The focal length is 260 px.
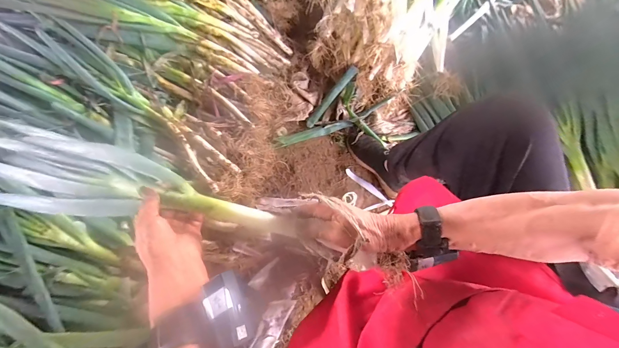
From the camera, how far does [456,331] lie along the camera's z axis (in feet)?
0.979

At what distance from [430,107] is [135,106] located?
3.028 ft

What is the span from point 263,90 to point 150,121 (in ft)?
1.141

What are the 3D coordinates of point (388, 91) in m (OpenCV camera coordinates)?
(0.266, -0.276, 0.877)

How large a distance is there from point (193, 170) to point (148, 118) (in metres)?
0.201

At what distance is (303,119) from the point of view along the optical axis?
899mm

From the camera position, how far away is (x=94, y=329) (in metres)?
0.551

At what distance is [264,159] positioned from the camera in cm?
78.0

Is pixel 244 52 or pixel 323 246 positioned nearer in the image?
pixel 323 246

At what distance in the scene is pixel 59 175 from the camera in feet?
1.513

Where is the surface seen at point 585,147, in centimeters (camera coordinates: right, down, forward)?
(79.6, -7.5, 75.4)

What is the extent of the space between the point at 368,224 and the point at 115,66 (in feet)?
2.778

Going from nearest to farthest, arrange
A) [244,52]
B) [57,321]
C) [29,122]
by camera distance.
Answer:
[57,321]
[29,122]
[244,52]

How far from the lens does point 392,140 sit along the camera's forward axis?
0.878 meters

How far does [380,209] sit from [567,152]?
1.804ft

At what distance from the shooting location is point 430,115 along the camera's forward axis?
915mm

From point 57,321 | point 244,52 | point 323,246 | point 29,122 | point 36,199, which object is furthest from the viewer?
point 244,52

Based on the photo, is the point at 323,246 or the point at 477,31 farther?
the point at 477,31

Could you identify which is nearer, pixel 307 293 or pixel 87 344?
pixel 87 344

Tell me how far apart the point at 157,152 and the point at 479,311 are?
0.756 meters

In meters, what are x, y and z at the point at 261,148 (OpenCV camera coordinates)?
(-0.150, -0.080, 0.818)

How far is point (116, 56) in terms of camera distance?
794 millimetres

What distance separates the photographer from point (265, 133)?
0.858 m
